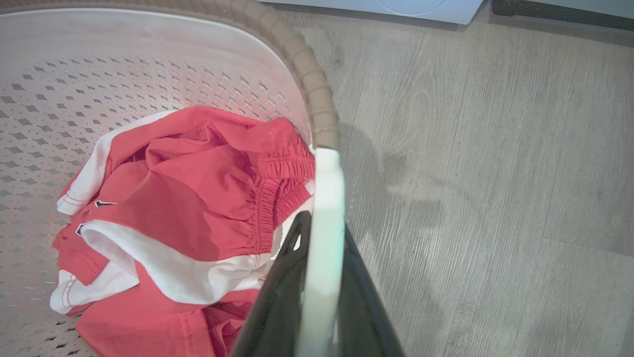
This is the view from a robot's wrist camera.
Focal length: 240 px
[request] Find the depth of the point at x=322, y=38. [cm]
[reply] about 48.5 cm
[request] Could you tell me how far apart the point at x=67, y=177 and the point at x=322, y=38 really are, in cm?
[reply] about 45.6 cm
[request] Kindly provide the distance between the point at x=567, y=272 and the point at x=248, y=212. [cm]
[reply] about 53.9 cm
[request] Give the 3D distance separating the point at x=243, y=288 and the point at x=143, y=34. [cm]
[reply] about 16.8 cm
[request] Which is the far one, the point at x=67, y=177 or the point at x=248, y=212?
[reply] the point at x=67, y=177
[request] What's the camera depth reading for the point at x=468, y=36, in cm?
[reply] about 44.5 cm
